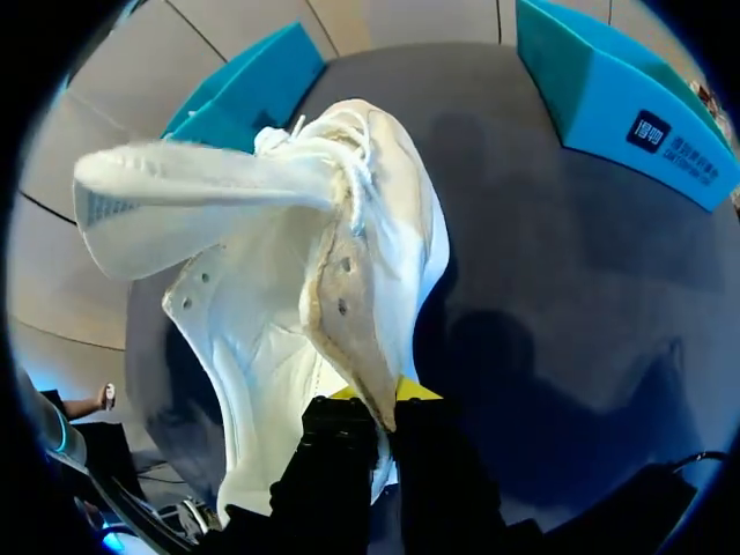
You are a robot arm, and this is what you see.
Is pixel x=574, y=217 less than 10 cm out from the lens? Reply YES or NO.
NO
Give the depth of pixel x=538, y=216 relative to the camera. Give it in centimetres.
18.8 cm
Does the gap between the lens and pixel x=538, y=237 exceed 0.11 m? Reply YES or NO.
YES
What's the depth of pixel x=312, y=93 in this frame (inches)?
13.3 in
